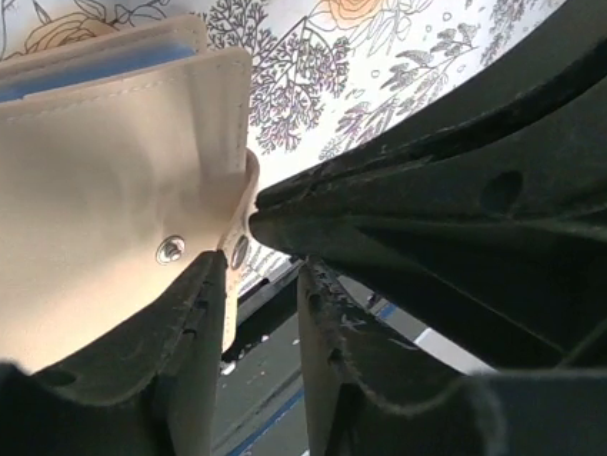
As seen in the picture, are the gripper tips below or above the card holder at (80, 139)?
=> In the picture, the gripper tips are below the card holder at (80, 139).
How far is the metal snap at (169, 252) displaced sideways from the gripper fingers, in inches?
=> 0.9 inches to the left, approximately.
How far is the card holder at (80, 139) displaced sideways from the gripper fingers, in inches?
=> 1.5 inches to the left, approximately.
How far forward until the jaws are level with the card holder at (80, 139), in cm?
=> It's 0.9 centimeters.
